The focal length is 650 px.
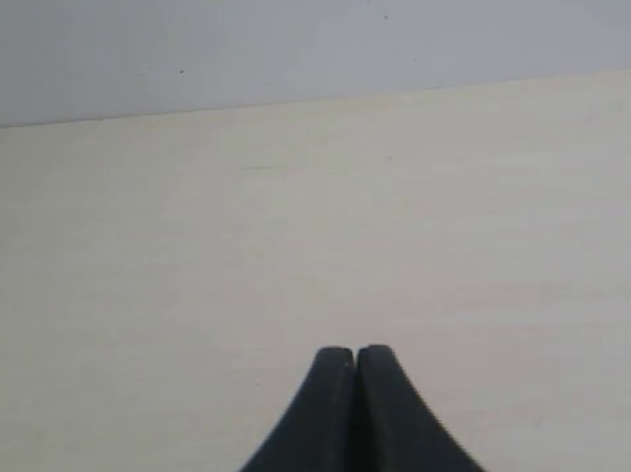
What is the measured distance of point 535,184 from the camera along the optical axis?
0.503 m

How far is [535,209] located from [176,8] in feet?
1.225

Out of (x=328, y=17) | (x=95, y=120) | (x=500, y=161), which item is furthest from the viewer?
(x=95, y=120)

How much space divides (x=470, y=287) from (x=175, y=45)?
384 millimetres

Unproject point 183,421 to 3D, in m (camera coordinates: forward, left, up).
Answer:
(0.350, 0.069, -0.097)

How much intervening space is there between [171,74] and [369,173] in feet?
0.795

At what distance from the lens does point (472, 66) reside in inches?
25.56

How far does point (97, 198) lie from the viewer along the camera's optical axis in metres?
0.543

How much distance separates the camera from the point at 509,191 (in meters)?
0.499

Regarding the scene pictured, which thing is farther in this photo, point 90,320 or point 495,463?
point 90,320

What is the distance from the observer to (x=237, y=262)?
456 millimetres

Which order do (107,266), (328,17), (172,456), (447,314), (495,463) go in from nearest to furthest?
(495,463)
(172,456)
(447,314)
(107,266)
(328,17)

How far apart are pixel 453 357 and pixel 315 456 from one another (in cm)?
29.8

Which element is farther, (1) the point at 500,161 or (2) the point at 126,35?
(2) the point at 126,35

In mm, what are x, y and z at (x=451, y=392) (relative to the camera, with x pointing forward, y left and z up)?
(347, -72, -83)

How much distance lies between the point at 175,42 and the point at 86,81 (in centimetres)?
9.8

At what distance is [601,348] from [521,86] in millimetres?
367

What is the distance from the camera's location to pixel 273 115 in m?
0.648

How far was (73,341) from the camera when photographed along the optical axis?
408mm

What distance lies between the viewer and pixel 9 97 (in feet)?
2.157

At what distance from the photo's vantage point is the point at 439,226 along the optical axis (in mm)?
469

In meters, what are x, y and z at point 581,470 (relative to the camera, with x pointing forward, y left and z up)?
(0.302, -0.123, -0.108)

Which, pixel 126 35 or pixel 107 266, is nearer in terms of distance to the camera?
pixel 107 266
